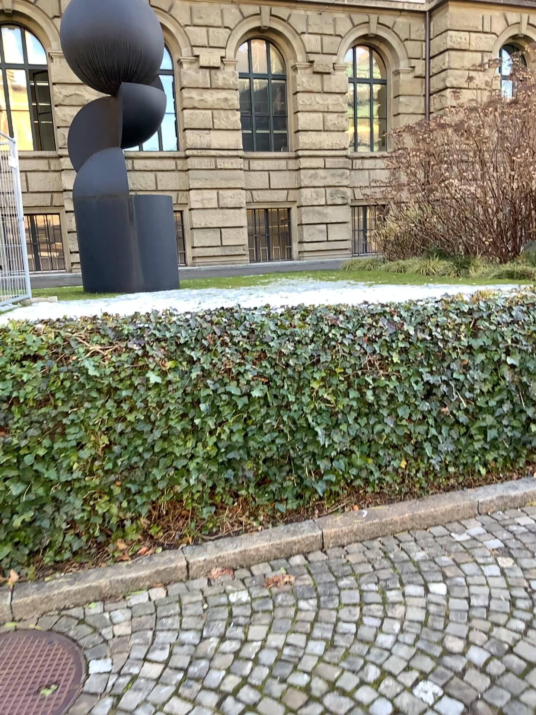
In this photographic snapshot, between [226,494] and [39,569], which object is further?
[226,494]

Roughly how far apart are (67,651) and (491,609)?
1822 mm

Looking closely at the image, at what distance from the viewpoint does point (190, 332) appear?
10.7ft

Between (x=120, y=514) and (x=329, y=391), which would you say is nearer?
(x=120, y=514)

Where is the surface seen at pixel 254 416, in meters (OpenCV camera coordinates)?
(-0.07, 0.37, 3.25)

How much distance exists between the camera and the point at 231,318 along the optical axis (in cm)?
349

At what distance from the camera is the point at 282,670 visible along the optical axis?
7.51 ft

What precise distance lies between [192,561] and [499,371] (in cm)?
223

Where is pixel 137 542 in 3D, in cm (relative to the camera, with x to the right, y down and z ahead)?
(-68, 101, 310)

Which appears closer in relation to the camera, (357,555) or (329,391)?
(357,555)

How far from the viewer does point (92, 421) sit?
9.71 feet

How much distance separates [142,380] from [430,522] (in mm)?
1790

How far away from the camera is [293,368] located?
11.0ft

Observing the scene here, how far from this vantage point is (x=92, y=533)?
3.03 m

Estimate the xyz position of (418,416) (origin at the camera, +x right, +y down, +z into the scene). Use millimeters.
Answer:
(926, 405, 3609)

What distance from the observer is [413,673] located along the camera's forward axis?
2.24 m

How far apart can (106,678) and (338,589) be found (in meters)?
1.08

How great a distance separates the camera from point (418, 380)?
11.9 ft

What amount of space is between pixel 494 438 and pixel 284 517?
1448mm

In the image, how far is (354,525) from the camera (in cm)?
329

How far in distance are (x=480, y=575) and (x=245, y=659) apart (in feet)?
3.99
